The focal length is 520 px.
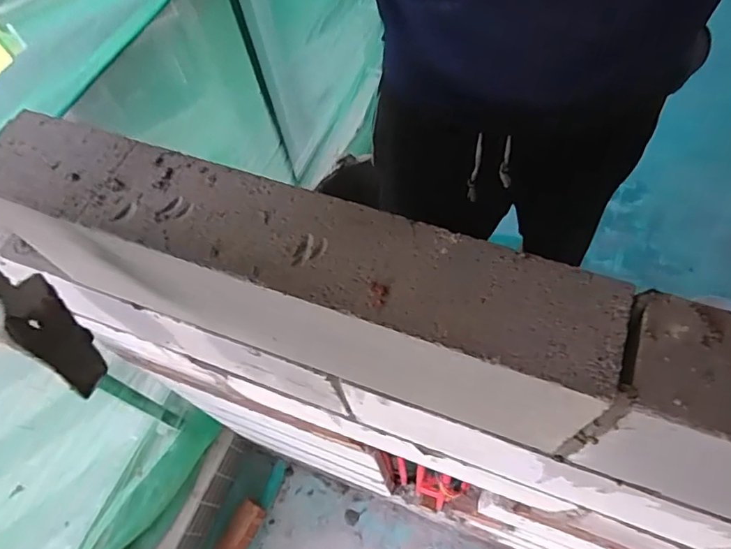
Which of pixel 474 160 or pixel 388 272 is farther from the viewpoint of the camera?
pixel 474 160

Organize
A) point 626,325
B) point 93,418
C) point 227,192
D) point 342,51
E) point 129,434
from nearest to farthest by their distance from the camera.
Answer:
point 626,325
point 227,192
point 93,418
point 129,434
point 342,51

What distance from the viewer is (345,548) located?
1.913 m

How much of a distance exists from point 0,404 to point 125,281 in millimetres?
810

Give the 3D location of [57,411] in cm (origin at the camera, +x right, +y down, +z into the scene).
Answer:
(-72.5, 32.3, 127.5)

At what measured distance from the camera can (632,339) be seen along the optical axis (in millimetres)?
366

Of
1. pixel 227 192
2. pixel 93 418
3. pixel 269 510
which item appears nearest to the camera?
pixel 227 192

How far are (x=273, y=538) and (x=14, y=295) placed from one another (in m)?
1.739

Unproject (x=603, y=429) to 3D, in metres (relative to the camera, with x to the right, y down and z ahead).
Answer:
(0.189, 0.123, 0.396)

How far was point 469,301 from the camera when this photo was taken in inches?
15.45

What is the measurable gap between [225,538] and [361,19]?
2.161 metres

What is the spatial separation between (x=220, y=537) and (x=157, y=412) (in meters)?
0.599

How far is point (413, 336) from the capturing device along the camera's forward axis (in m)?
0.383

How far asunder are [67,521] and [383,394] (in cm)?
129.9

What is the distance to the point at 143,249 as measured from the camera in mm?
448

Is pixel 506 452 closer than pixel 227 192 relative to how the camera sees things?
No

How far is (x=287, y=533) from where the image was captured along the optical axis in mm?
1930

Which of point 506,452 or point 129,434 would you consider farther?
point 129,434

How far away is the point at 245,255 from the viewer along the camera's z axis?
0.430 m

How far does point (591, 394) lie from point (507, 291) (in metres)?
0.096

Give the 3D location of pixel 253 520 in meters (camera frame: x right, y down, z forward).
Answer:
(-0.404, 0.896, 1.914)

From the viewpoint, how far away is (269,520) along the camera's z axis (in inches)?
76.40

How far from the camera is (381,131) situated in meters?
0.702
